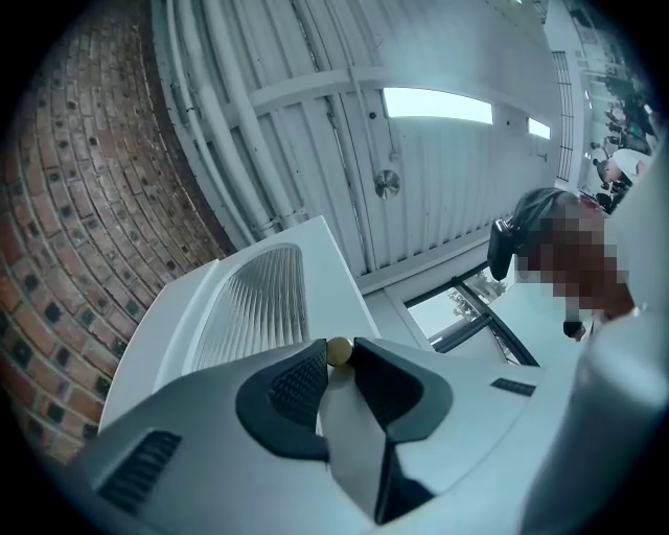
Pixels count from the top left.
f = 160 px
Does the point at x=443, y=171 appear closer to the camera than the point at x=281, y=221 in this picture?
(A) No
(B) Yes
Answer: (A)
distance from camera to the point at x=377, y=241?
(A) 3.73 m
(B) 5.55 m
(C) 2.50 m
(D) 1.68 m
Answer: (D)
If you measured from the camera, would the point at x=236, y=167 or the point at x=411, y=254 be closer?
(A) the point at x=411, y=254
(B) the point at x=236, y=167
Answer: (B)
